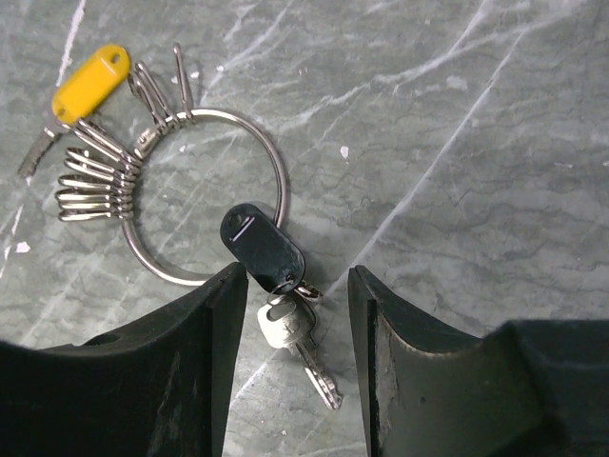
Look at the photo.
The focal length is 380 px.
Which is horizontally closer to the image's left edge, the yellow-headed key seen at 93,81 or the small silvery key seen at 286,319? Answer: the yellow-headed key
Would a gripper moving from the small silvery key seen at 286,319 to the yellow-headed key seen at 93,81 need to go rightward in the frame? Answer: no
